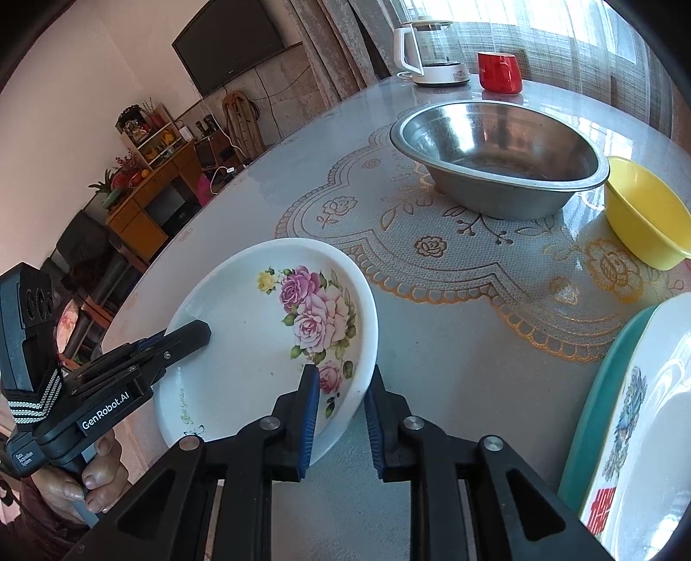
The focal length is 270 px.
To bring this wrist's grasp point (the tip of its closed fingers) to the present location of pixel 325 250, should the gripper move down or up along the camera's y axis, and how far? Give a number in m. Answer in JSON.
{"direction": "up", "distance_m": 0.065}

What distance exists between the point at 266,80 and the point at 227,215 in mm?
1456

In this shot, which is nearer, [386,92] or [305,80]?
[386,92]

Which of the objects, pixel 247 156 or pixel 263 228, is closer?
pixel 263 228

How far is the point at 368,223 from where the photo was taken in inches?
7.71

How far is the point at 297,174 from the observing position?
292 millimetres

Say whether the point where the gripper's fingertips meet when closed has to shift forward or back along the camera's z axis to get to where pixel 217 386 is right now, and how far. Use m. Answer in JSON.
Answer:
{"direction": "forward", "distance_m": 0.024}

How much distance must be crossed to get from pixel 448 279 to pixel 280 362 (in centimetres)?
11.0

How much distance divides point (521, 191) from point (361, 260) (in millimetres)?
113

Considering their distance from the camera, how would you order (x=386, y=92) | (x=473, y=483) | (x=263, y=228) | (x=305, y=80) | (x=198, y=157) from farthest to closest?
(x=198, y=157), (x=305, y=80), (x=386, y=92), (x=263, y=228), (x=473, y=483)

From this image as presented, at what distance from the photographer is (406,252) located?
0.551ft

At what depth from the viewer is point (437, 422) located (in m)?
0.11

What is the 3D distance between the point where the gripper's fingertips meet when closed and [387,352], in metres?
0.03

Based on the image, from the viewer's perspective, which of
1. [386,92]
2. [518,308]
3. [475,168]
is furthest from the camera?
[386,92]

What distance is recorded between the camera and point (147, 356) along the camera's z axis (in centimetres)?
12.6

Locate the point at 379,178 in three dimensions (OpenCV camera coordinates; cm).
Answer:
(3.7, -11.5, 22.9)

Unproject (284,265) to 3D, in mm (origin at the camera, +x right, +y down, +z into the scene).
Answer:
(-35, -23, 167)

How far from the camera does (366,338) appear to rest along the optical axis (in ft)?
0.36

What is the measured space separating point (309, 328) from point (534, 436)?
133mm

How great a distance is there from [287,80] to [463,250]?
1.53 metres

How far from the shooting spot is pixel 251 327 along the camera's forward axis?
16.8 centimetres

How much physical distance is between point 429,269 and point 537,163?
162mm

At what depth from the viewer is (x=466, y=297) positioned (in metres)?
0.14

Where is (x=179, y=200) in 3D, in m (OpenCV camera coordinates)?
(-1.807, -1.129, 2.440)

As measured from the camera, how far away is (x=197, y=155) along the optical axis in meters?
1.86

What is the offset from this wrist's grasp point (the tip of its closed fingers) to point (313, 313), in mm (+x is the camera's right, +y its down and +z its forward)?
(-16, -29, 24)

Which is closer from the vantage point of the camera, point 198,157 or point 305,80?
point 305,80
